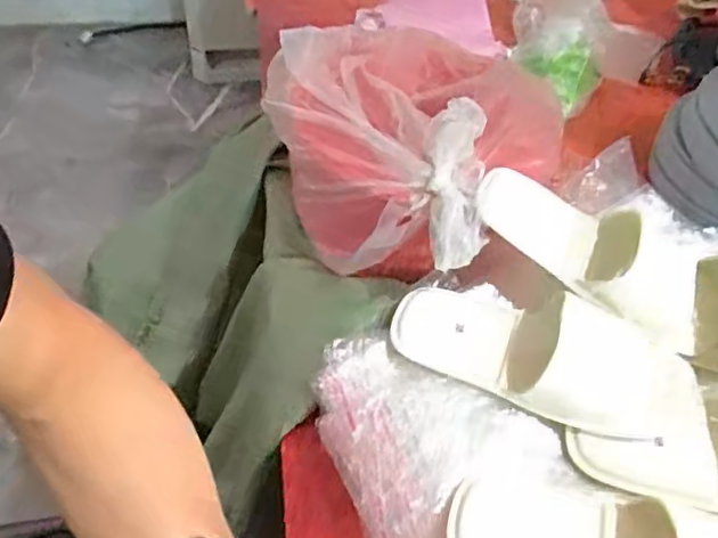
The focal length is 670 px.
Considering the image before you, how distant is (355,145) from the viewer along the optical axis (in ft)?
1.98

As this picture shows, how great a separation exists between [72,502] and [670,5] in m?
1.08

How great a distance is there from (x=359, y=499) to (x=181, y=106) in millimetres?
1386

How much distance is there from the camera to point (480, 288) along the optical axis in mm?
592

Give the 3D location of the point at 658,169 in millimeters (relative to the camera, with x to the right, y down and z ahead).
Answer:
(325, -108, 727)

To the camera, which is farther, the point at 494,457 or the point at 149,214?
the point at 149,214

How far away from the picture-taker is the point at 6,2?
182.8 cm

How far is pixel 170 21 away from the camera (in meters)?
1.80

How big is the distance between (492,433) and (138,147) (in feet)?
4.78

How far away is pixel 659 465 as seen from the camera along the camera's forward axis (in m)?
0.48

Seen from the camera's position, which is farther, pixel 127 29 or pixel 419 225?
pixel 127 29

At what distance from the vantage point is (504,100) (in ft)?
2.12

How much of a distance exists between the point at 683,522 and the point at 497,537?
0.415ft

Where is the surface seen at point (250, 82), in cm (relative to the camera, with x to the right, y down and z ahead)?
(-27.4, -46.9, 168.4)

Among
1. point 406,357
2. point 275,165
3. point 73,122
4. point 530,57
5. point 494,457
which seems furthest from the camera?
point 73,122

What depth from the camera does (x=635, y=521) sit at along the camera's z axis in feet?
1.46

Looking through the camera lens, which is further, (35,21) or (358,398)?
(35,21)

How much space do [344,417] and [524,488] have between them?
139 mm

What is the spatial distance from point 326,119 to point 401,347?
228 mm

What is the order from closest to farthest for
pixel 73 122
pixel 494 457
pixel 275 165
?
1. pixel 494 457
2. pixel 275 165
3. pixel 73 122

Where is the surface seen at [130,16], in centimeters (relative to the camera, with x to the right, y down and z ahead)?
(-62.1, -68.6, 181.9)

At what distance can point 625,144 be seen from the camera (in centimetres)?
61.9

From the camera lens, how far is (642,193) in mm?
655
